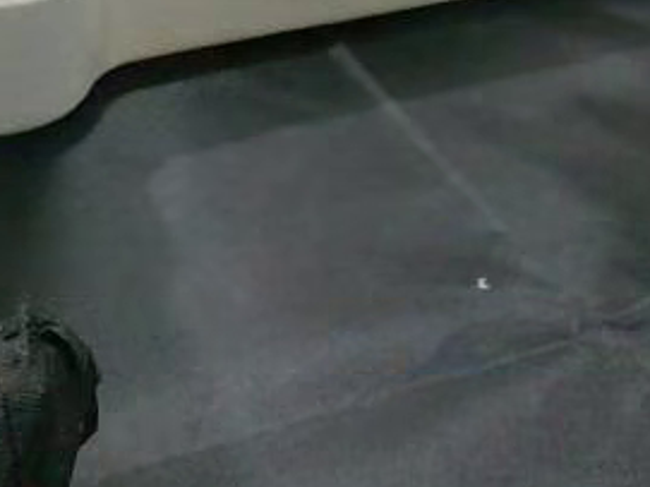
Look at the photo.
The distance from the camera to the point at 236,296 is 0.20 meters.
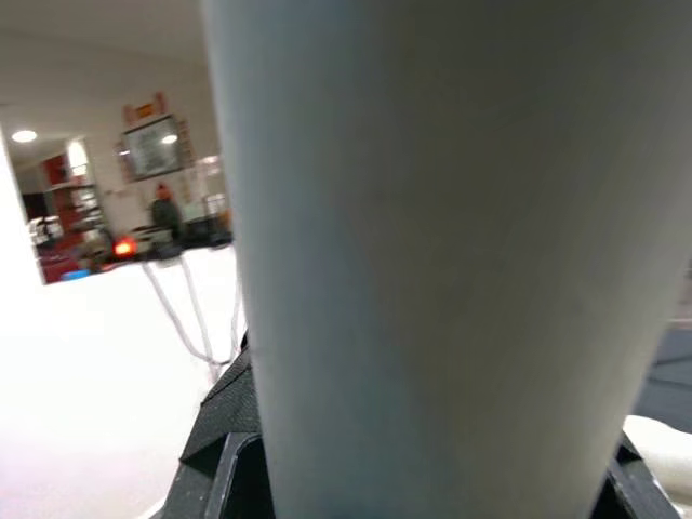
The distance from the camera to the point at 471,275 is 0.04 meters.
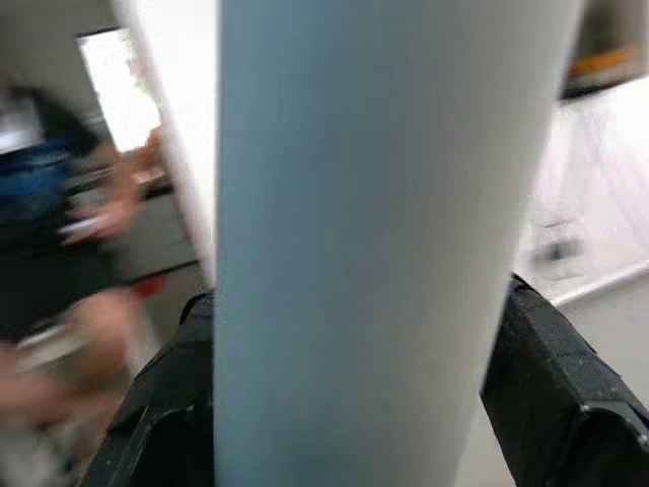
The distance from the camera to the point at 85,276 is 0.97 meters.
